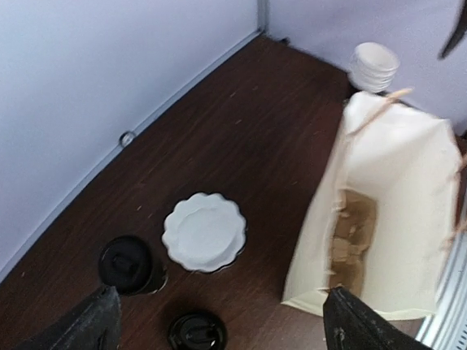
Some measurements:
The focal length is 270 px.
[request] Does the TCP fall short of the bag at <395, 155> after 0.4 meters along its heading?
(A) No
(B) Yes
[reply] (A) No
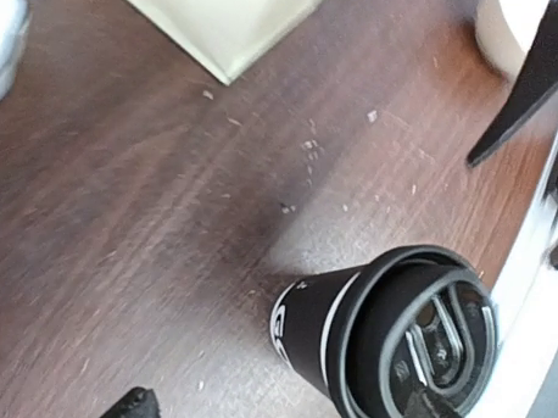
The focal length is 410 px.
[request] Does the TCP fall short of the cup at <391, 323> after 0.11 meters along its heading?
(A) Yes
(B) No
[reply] (B) No
